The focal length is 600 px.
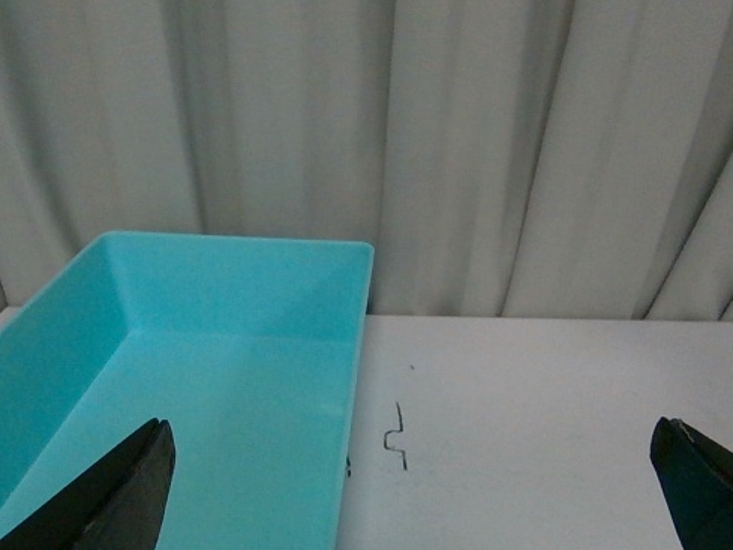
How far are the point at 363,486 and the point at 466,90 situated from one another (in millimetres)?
307

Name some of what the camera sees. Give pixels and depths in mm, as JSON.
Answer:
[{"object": "turquoise bin", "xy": [248, 251], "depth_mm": 506}, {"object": "small dark squiggle", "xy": [396, 438], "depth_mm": 447}]

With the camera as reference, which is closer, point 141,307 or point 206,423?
point 206,423

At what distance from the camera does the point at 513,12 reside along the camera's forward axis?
44.7 cm

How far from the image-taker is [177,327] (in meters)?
0.55

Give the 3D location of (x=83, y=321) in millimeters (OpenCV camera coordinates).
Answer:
(-230, 38, 476)

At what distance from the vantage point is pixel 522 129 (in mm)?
497

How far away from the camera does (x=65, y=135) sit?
1.647 ft

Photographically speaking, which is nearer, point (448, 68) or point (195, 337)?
point (448, 68)

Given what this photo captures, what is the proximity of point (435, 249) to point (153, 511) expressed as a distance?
1.560ft

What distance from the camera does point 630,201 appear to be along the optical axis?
1.698ft

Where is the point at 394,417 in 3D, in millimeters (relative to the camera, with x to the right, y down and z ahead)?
(22, 112, 467)

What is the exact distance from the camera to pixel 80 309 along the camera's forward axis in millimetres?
473

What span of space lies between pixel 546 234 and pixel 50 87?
43.6 cm

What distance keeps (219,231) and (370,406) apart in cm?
21.1

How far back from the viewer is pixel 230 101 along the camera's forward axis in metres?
0.48

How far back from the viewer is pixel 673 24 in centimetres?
44.1

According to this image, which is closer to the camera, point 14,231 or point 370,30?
point 370,30
